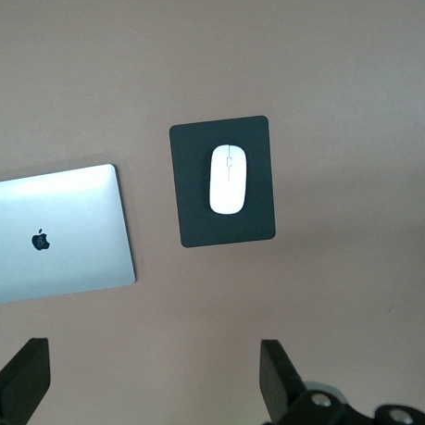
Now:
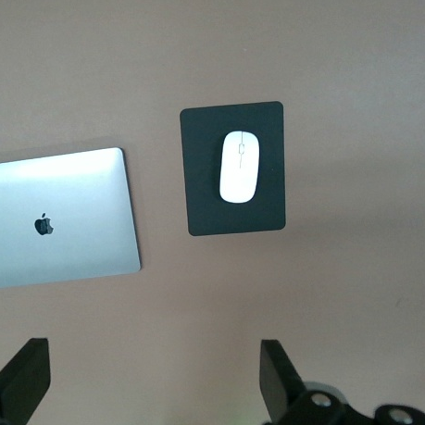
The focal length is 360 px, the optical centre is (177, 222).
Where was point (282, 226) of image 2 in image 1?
[272, 236]
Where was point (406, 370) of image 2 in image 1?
[402, 376]
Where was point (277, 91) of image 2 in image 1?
[262, 105]
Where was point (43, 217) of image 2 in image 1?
[40, 232]
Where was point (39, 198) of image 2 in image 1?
[35, 215]
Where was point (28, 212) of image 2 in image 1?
[25, 228]
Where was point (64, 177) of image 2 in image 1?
[59, 193]
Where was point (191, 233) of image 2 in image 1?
[183, 245]
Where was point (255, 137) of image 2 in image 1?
[241, 150]
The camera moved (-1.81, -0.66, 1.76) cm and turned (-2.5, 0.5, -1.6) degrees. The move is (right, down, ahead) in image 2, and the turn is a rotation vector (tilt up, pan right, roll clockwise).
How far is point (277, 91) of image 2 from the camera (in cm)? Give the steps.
Same point in image 1: (262, 105)
Lens distortion: small
With the camera's turn undone = (262, 105) rotated by (2.5, -0.5, 1.6) degrees = (263, 90)
Disparity in x = 263 - 277 = -14 px
Pixels from centre = 263 - 177 = 86 px
Depth = (focal length · move right - pixels from centre · move ahead) / disparity = (360 · (-1.81) - 86 · 1.76) / (-14) = (-651.6 - 151.36) / (-14) = -802.96 / (-14) = 57.4 cm
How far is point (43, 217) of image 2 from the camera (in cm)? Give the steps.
Same point in image 1: (40, 232)
Lens distortion: small
With the camera's turn undone = (40, 232) rotated by (2.5, -0.5, 1.6) degrees = (36, 212)
Disparity in x = 36 - 43 = -7 px, too small to triangulate
Depth ≈ 60.2 cm
